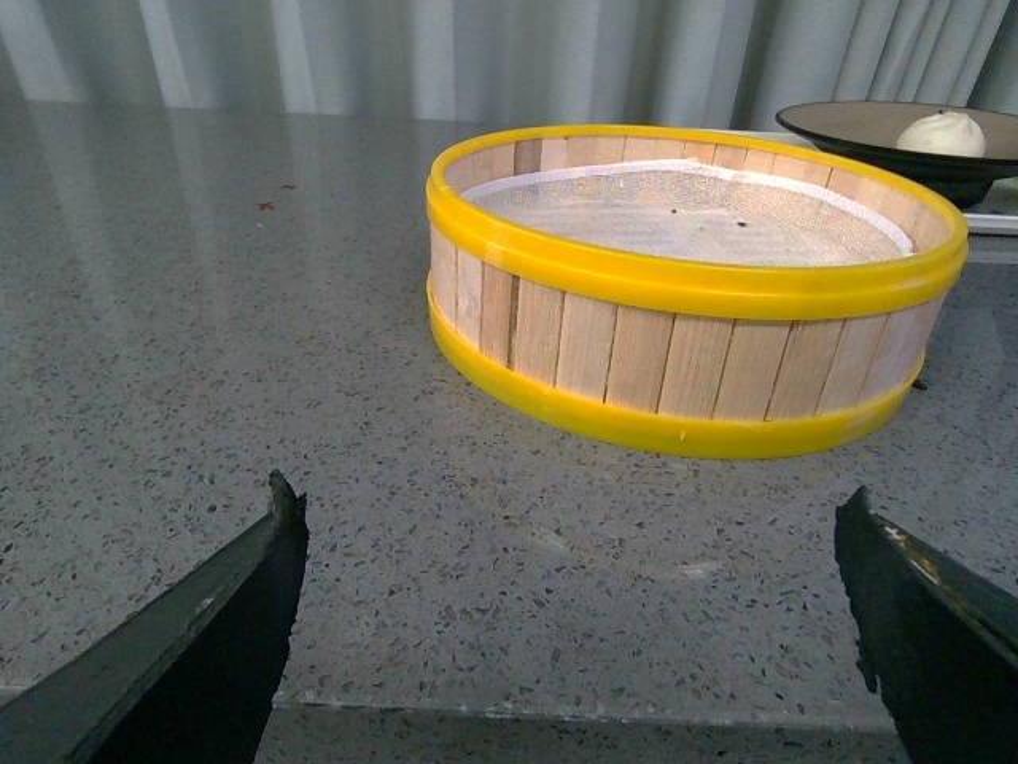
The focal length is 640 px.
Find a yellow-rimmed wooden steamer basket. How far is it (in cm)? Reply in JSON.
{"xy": [684, 357], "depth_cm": 19.6}
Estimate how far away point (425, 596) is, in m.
0.162
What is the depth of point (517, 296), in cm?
21.1
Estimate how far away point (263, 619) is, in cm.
8.3
